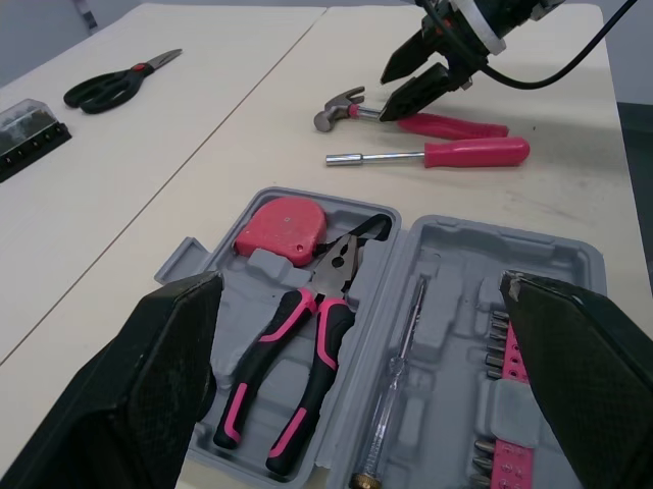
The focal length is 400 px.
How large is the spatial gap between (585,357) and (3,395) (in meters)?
0.323

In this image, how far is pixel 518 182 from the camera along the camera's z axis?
332 mm

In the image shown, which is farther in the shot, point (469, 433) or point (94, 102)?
point (94, 102)

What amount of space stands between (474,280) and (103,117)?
1.553ft

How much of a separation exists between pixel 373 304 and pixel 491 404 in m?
0.084

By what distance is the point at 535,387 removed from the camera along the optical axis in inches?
3.39

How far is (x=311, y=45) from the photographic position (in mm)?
560

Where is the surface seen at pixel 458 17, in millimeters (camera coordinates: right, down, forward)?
(100, -180, 315)

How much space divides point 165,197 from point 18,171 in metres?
0.200

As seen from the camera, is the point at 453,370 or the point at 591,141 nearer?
the point at 453,370

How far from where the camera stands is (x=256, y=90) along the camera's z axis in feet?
1.602

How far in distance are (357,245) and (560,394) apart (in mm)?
210

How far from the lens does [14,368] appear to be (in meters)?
0.267

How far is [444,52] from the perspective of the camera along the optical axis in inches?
13.56

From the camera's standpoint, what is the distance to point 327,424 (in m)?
0.202

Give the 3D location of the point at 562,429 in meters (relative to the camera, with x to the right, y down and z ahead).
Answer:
(0.044, 0.035, 0.077)

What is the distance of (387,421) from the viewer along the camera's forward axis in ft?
0.677

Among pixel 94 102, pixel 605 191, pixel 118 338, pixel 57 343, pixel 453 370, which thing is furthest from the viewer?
pixel 94 102

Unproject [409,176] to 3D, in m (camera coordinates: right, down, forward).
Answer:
(0.068, -0.060, 0.351)

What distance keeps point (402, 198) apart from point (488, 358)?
0.156 m

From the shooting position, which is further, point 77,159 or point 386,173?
point 77,159

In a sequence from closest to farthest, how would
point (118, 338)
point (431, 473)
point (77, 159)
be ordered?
1. point (118, 338)
2. point (431, 473)
3. point (77, 159)

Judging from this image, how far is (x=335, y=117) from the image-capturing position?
417 millimetres
